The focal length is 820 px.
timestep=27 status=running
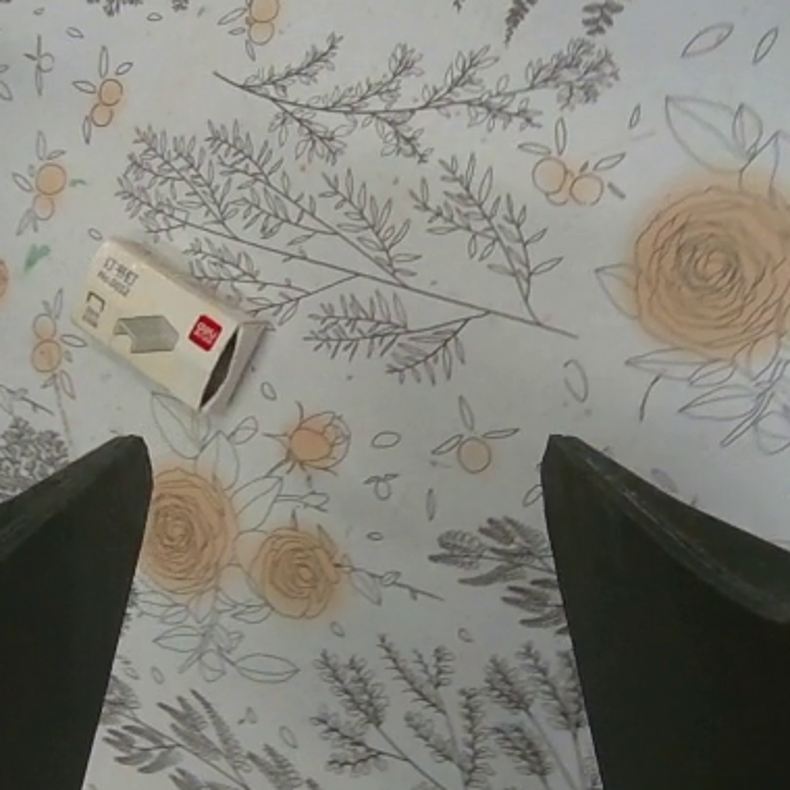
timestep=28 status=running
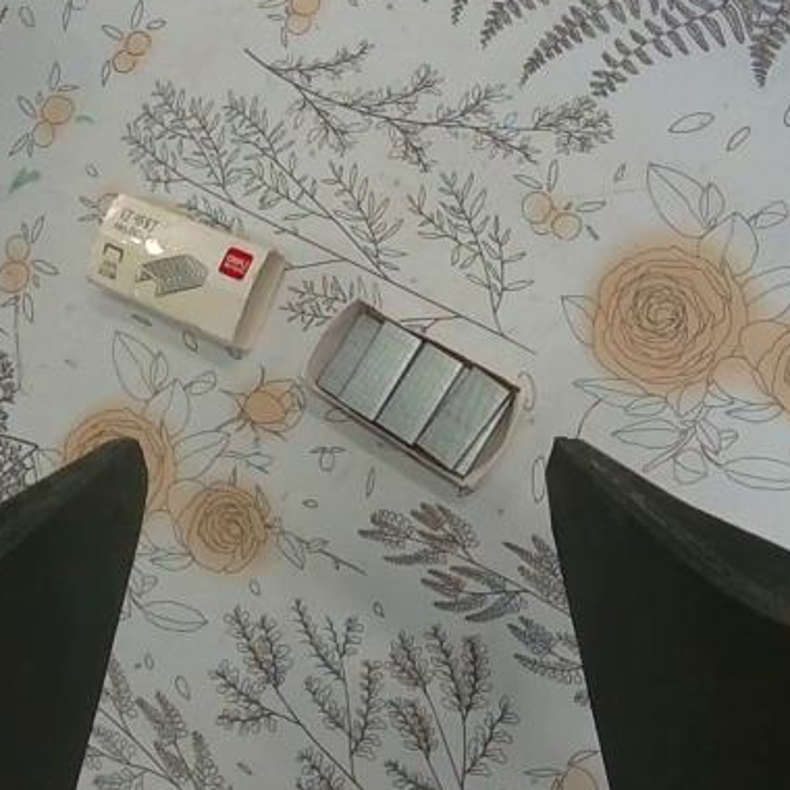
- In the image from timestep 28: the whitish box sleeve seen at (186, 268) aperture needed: 2.8 centimeters.
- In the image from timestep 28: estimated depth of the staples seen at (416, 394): 22.7 centimeters.
